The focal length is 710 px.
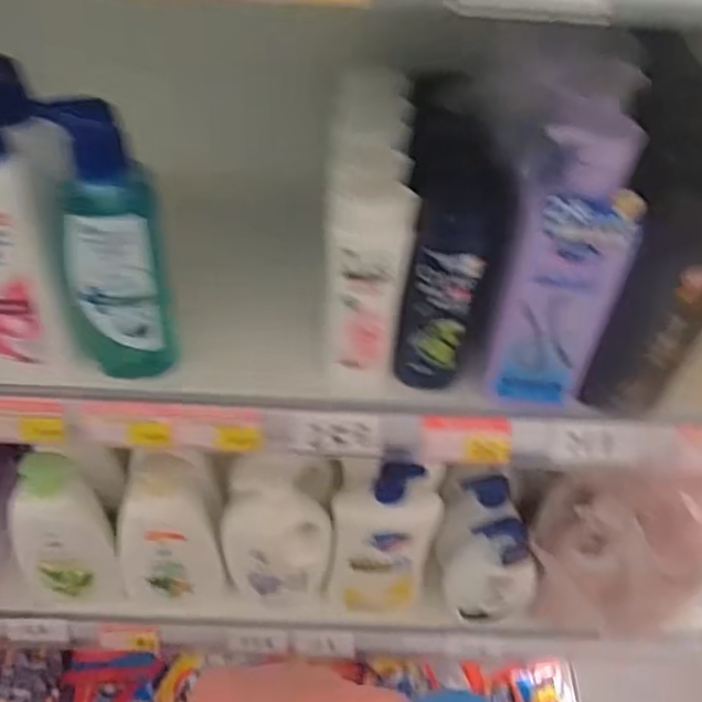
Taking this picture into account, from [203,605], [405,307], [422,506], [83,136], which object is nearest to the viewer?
[83,136]

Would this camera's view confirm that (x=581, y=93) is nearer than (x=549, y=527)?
Yes

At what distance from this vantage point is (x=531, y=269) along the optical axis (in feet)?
1.585

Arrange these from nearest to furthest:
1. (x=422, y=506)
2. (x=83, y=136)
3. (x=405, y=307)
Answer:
(x=83, y=136) → (x=405, y=307) → (x=422, y=506)

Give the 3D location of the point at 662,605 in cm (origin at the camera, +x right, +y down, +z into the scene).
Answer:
(34.5, 28.1, 79.0)

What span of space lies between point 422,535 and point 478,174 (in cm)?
43.0

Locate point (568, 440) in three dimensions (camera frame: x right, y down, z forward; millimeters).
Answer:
(177, 73, 580)

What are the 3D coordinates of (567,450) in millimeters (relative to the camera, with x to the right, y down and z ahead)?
(176, 81, 581)

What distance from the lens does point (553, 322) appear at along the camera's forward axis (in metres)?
0.516

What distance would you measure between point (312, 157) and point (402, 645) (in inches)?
25.09

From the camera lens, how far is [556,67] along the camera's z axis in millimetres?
492

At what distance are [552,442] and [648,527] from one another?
291 millimetres

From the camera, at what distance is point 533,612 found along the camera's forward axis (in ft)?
2.843

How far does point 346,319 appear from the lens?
0.536 meters

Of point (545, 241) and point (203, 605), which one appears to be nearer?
point (545, 241)

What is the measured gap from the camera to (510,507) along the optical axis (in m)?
0.841

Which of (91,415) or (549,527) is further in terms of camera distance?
(549,527)

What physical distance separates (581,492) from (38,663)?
3.004 ft

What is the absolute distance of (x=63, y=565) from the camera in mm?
810

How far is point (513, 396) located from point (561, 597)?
353 mm

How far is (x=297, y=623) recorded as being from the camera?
34.75 inches

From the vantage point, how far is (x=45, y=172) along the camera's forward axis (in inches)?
17.76

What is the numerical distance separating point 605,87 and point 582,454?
283 millimetres
